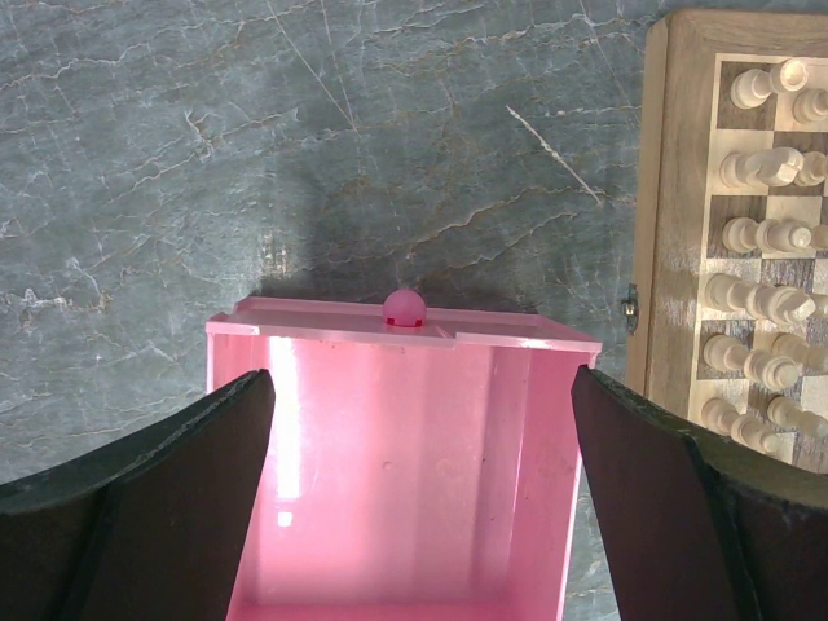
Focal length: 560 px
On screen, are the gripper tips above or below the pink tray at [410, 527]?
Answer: Above.
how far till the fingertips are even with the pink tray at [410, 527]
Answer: About 0.8 inches.
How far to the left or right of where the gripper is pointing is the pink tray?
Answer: 0.3 inches to the left.
